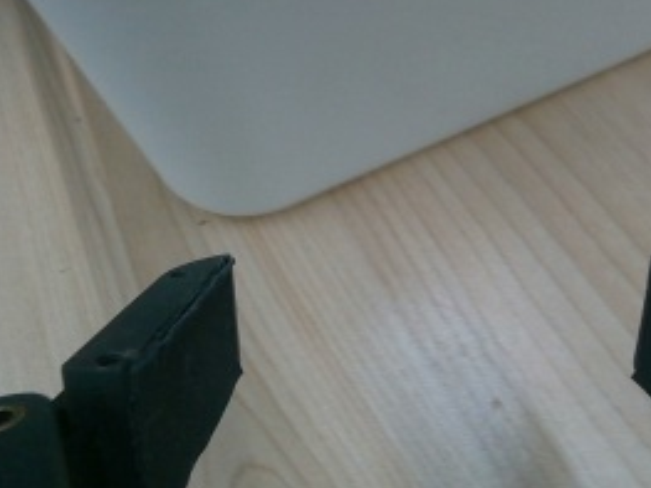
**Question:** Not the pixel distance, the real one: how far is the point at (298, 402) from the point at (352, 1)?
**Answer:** 10.2 cm

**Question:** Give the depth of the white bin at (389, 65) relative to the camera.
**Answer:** 14.0 cm

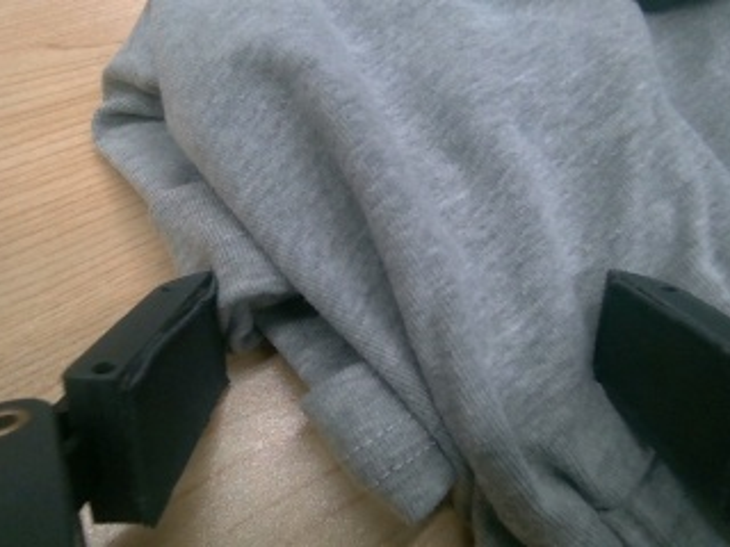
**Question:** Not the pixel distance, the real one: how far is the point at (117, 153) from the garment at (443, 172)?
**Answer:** 7.3 cm

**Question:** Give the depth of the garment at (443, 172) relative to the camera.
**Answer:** 9.7 cm

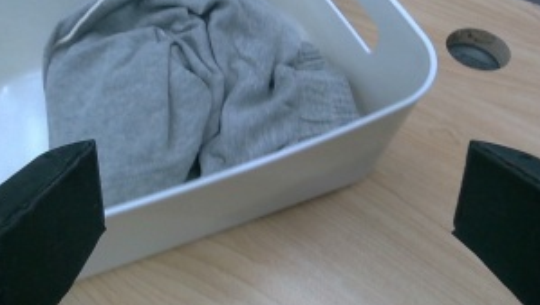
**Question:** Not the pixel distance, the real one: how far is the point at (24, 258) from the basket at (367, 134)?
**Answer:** 16.6 cm

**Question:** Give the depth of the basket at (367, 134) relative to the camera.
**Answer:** 19.9 cm

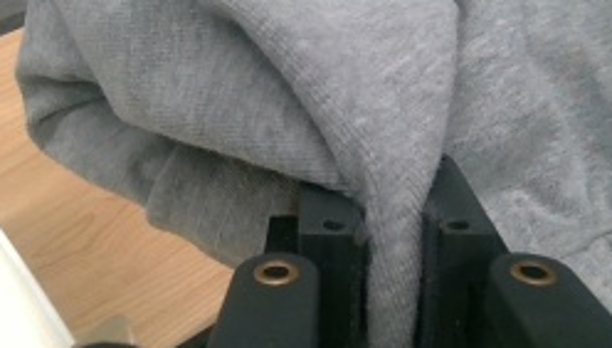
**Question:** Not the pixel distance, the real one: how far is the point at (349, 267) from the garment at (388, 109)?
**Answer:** 2.7 cm

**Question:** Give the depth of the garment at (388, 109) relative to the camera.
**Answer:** 8.8 cm

